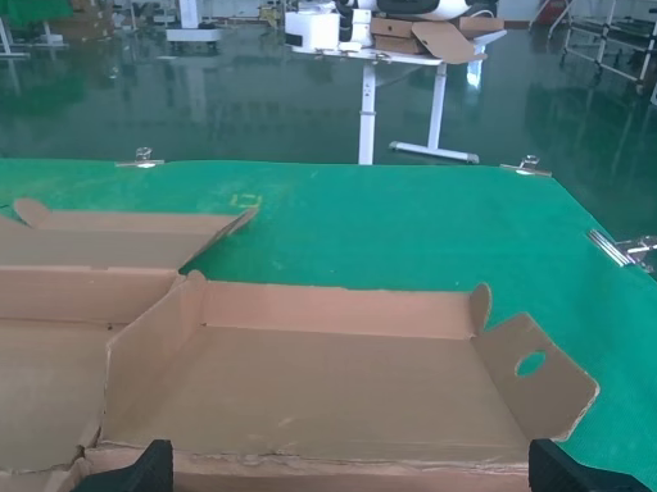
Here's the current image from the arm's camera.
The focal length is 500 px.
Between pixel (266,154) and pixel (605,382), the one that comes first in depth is pixel (605,382).
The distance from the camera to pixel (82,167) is 76.8 cm.
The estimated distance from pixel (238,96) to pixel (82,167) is 308.9 cm.
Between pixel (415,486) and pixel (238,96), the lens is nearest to pixel (415,486).
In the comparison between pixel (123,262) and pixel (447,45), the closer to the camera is pixel (123,262).
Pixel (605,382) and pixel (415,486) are 20.6 cm apart.
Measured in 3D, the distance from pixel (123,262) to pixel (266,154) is 234.6 cm.
